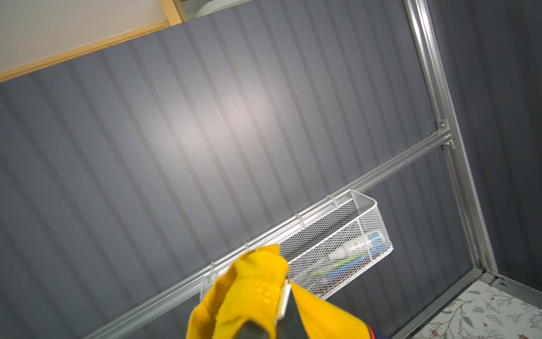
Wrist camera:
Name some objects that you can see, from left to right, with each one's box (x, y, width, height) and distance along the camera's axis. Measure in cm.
white wire mesh basket: [280, 190, 113, 109], 44.1 cm
green pen: [310, 251, 58, 27], 42.7 cm
white plastic tube: [328, 231, 56, 30], 42.5 cm

